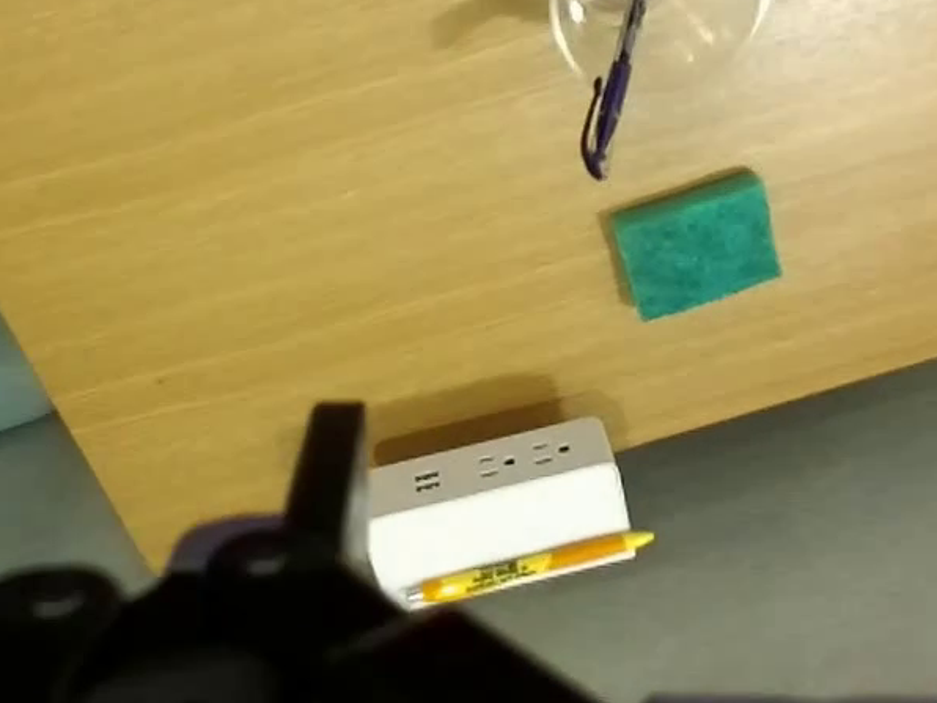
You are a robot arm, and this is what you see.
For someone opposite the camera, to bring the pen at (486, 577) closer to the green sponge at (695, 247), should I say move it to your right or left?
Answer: Left
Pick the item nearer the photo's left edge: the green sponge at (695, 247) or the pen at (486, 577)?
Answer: The pen
